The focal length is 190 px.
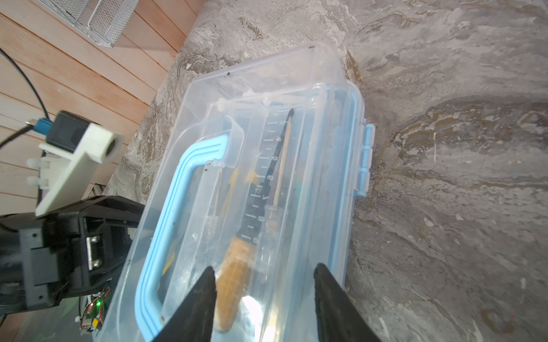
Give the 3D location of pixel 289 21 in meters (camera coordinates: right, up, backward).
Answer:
(0.050, 0.236, -0.329)

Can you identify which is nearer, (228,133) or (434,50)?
(228,133)

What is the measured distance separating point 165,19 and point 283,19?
0.436 metres

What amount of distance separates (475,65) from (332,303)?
0.236 meters

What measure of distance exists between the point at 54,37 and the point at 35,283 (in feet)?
1.844

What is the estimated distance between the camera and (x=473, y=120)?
16.1 cm

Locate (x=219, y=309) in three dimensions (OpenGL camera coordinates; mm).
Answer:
(-29, -95, -136)

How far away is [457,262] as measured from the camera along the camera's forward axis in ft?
0.463

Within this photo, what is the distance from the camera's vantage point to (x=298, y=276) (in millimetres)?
103

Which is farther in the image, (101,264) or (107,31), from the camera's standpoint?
(107,31)

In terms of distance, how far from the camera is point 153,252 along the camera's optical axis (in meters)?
0.170

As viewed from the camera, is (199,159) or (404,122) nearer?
(199,159)

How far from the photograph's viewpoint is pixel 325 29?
27.9 centimetres

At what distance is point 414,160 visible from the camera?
0.174 meters

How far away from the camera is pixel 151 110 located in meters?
0.528

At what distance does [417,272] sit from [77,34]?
0.752 meters

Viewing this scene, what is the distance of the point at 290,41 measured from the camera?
0.312 metres

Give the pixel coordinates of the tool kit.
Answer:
(332, 97)
